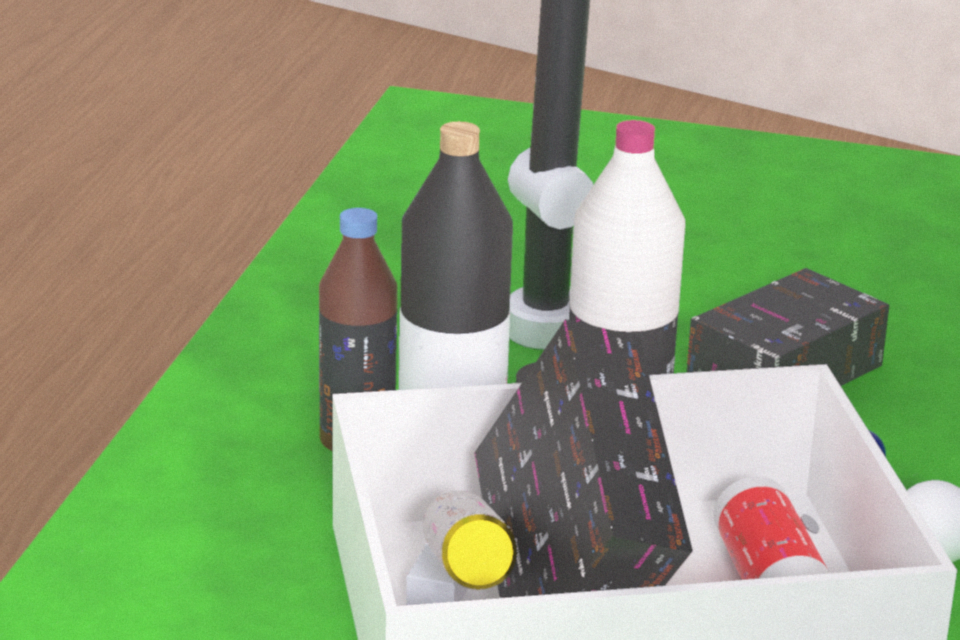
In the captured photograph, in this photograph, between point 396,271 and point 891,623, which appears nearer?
point 891,623

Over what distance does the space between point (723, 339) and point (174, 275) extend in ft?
6.489

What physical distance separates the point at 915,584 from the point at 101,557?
63.0cm

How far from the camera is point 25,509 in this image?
10.652 feet

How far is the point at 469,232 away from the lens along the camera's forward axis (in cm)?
181.2

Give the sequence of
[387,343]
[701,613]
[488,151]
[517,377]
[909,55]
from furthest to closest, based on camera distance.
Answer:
[909,55], [488,151], [517,377], [387,343], [701,613]

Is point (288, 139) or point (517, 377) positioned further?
point (288, 139)

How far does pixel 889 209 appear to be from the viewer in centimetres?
245.3

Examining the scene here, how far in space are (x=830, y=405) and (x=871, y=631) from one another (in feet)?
0.874

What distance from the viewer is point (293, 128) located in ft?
14.646

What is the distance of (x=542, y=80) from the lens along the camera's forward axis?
2053 millimetres

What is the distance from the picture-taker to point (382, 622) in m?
1.589

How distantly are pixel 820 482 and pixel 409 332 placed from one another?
0.355 m

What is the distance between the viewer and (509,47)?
487.4 centimetres

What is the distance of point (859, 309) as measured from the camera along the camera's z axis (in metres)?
2.105

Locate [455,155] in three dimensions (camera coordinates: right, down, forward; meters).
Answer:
(-0.019, -0.127, 1.807)

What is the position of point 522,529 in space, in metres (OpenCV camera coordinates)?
(0.031, 0.152, 1.708)
